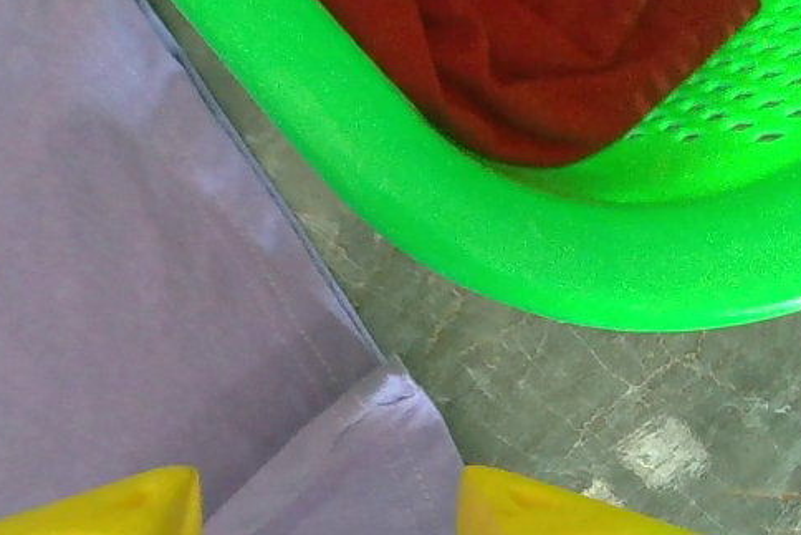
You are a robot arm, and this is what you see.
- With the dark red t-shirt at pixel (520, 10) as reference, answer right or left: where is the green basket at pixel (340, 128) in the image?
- Left.
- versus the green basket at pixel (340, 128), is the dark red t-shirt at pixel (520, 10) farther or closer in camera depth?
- Farther.
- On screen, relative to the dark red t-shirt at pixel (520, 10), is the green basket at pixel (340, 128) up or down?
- Down.
